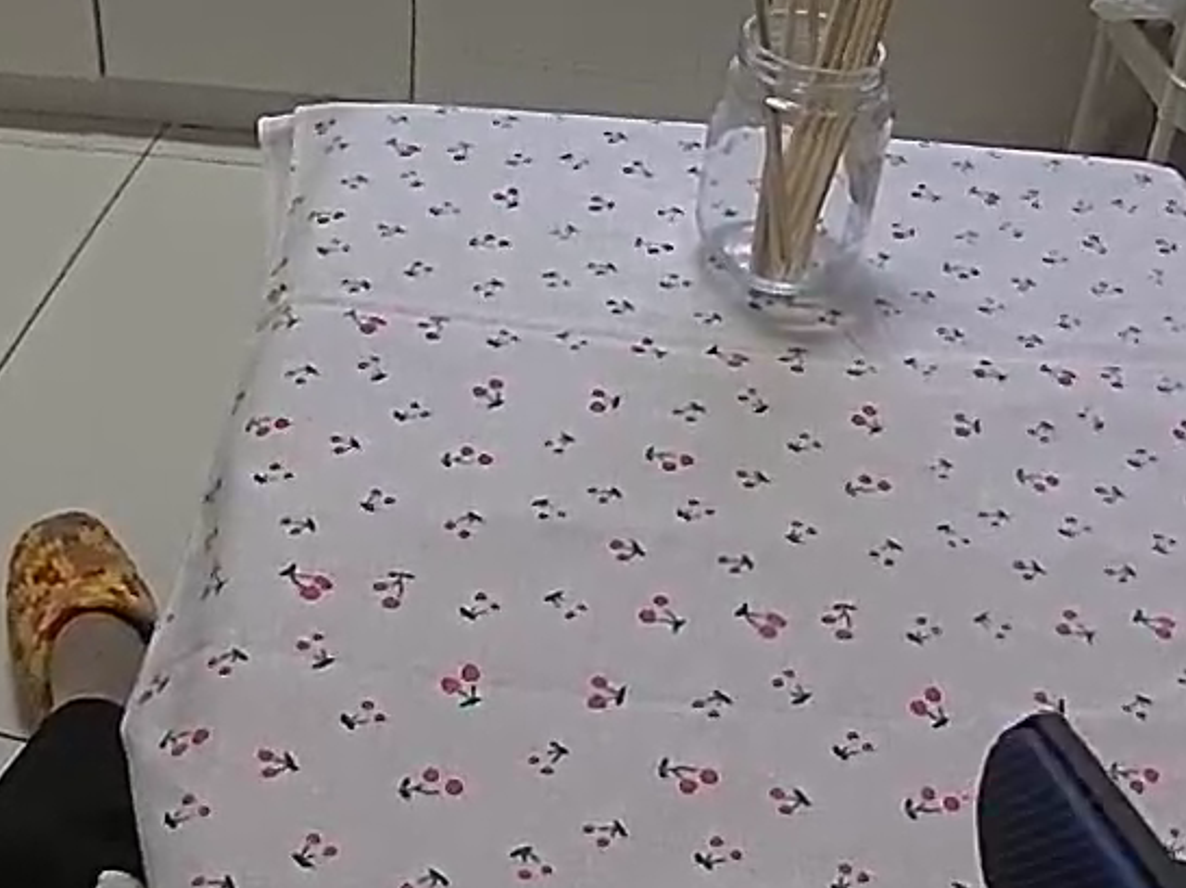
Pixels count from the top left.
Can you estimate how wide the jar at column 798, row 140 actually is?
The width of the jar at column 798, row 140 is 8 cm.
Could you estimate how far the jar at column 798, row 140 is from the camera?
From the viewpoint of this photo, the jar at column 798, row 140 is 57 cm away.
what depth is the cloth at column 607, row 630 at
The z-distance from the camera to the cloth at column 607, row 630 is 45 cm.
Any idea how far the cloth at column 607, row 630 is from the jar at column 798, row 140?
The distance of the cloth at column 607, row 630 from the jar at column 798, row 140 is about 24 cm.
